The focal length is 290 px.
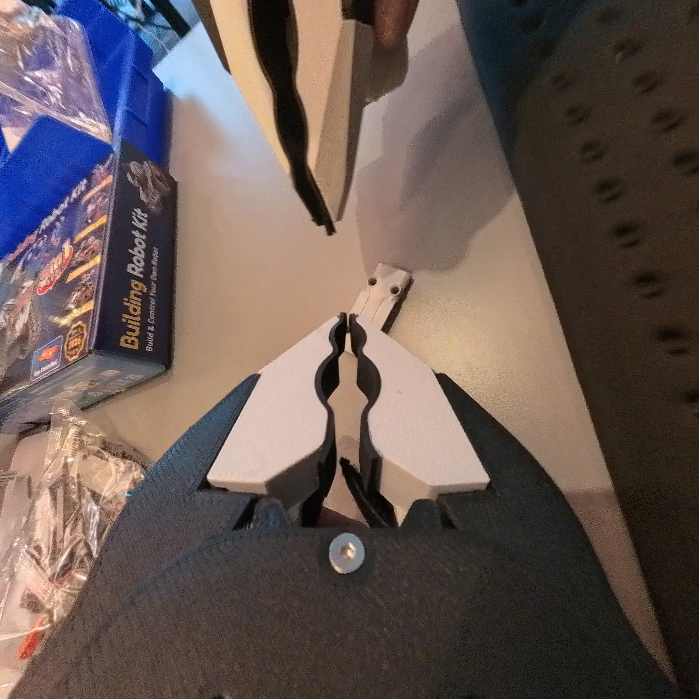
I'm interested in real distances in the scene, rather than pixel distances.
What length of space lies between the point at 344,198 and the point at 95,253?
0.788 ft

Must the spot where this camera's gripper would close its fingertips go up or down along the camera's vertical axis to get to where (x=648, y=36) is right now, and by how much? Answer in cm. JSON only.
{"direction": "up", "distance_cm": 11.7}

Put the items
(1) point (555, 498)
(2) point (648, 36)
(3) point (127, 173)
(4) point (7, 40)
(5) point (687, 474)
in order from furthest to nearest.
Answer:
1. (4) point (7, 40)
2. (3) point (127, 173)
3. (2) point (648, 36)
4. (5) point (687, 474)
5. (1) point (555, 498)

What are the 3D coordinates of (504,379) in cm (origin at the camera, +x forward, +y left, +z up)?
(13.9, -7.4, -1.4)

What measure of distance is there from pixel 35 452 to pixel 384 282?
1.479 feet

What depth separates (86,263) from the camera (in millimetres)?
248

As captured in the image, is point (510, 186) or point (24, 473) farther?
point (24, 473)

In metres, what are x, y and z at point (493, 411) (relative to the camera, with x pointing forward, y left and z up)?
(0.138, -0.068, -0.029)

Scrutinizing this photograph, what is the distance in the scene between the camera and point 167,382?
0.260m

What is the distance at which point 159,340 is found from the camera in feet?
0.842

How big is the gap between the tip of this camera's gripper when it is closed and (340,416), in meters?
0.060

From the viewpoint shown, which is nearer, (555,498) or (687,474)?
(555,498)

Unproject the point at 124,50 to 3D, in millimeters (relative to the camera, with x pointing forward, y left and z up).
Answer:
(369, 284, 377)

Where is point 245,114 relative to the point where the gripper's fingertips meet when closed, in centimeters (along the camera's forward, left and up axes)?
(14.5, 10.6, 22.2)

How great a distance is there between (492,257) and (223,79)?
14.99 inches

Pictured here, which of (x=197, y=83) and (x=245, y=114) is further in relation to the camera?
(x=197, y=83)

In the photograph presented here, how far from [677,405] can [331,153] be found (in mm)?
151

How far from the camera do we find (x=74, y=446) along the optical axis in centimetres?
26.0

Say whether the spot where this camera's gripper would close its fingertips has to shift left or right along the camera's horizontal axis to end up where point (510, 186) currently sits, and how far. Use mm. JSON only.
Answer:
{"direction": "right", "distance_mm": 87}

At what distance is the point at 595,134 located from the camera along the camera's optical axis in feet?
0.413

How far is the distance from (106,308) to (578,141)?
31.0 cm

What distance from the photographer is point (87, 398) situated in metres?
0.292

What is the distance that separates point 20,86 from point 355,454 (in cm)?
57.5

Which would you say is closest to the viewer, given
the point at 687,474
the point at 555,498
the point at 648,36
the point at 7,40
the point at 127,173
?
the point at 555,498

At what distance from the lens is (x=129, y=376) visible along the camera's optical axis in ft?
0.844

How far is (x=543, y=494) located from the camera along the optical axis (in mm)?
62

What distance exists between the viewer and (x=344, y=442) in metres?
0.170
